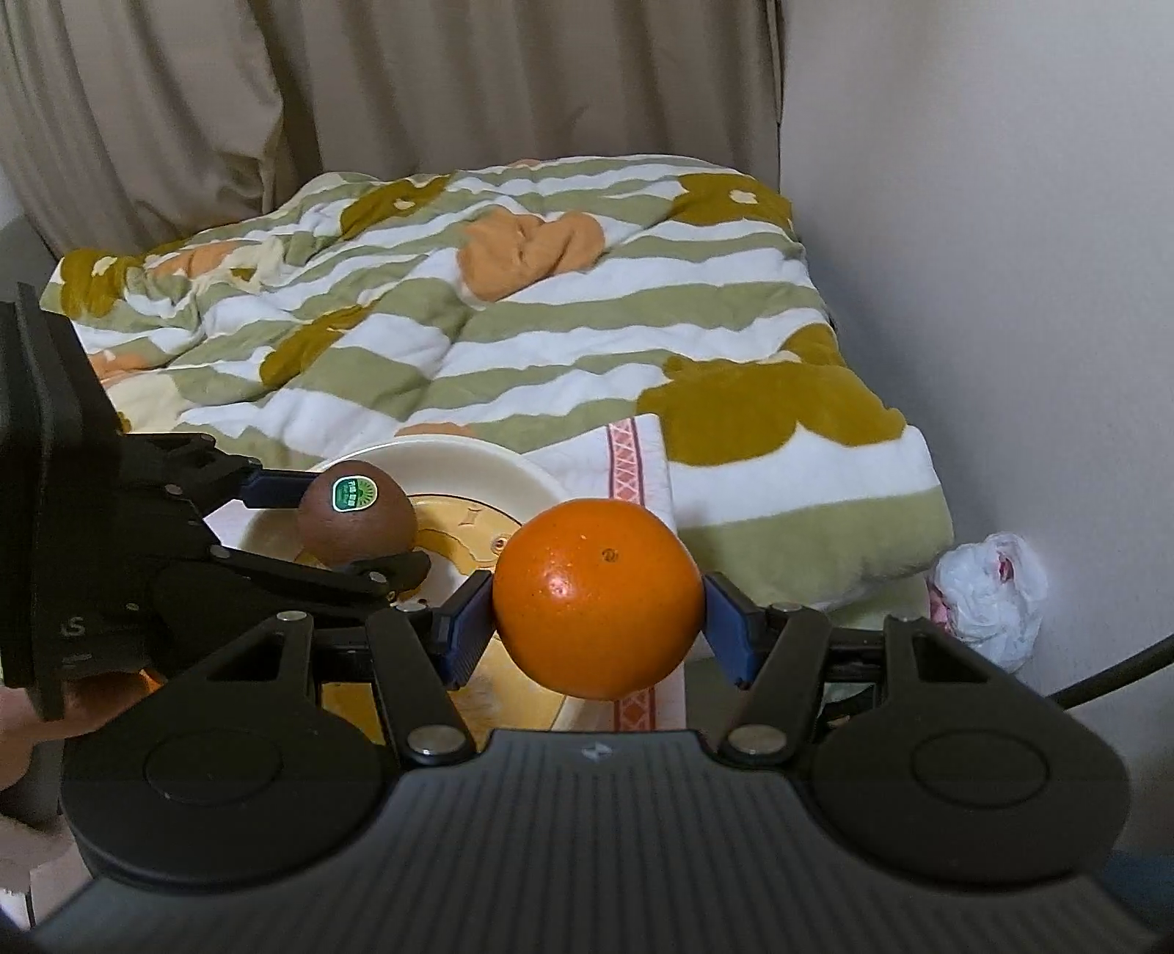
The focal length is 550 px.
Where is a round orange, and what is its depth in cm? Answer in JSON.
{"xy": [596, 596], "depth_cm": 11.7}
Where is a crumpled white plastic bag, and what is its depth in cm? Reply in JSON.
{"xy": [986, 594], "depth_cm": 46.2}
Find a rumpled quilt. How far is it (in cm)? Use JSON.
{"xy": [514, 353], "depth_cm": 65.6}
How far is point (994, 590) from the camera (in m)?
0.459
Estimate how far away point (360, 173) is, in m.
1.134
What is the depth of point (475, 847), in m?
0.040
